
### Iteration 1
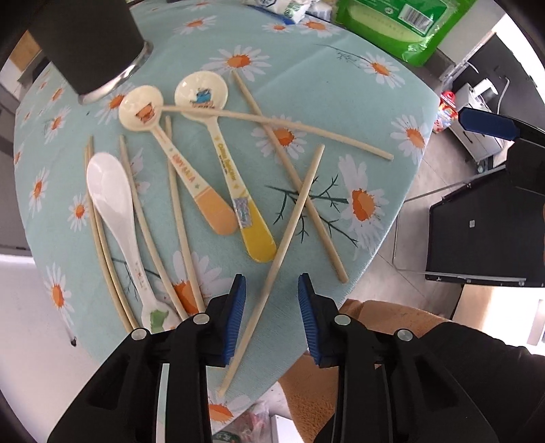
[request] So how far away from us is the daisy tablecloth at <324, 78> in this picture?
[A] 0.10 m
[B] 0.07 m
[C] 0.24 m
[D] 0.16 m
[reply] [D] 0.16 m
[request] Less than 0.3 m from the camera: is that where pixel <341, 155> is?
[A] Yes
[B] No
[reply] [A] Yes
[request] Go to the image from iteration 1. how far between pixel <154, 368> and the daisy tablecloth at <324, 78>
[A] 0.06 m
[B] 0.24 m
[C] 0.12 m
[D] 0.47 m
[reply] [B] 0.24 m
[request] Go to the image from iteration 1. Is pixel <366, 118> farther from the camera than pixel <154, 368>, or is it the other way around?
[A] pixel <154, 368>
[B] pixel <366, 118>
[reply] [B] pixel <366, 118>

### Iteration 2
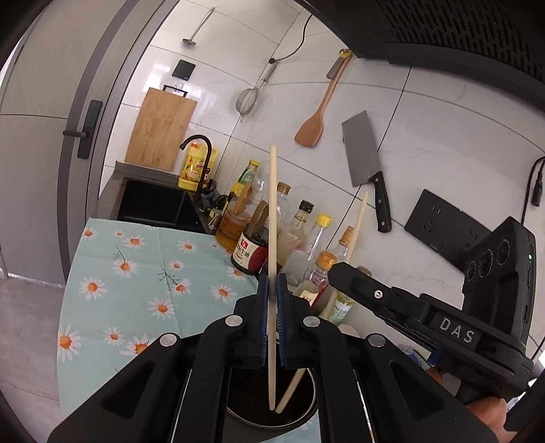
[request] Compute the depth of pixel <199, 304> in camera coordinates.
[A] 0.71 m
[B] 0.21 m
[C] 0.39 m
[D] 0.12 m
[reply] [C] 0.39 m

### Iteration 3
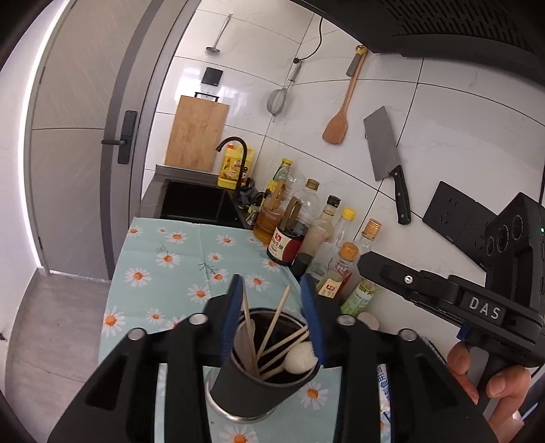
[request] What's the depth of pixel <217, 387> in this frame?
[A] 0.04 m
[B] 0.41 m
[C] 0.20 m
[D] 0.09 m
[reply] [C] 0.20 m
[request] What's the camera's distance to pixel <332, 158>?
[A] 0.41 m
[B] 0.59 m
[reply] [B] 0.59 m
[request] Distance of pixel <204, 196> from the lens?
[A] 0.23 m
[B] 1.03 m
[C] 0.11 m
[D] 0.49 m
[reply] [B] 1.03 m
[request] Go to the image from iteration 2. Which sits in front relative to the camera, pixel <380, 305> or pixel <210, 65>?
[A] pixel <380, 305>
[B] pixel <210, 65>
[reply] [A] pixel <380, 305>
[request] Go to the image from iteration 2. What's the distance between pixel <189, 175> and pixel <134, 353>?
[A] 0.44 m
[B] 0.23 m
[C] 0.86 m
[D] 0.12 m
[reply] [C] 0.86 m
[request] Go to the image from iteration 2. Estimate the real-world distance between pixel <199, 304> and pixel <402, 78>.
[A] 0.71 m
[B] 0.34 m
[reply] [A] 0.71 m
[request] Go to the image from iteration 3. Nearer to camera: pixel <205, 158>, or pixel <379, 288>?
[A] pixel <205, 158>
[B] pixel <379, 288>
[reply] [B] pixel <379, 288>
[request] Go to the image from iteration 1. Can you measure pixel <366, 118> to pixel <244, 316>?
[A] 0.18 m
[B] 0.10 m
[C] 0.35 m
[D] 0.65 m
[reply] [A] 0.18 m
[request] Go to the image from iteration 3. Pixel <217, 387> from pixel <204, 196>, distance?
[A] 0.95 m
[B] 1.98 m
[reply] [A] 0.95 m
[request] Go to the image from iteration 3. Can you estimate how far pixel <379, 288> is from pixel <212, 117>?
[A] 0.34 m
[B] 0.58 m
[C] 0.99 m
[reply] [C] 0.99 m
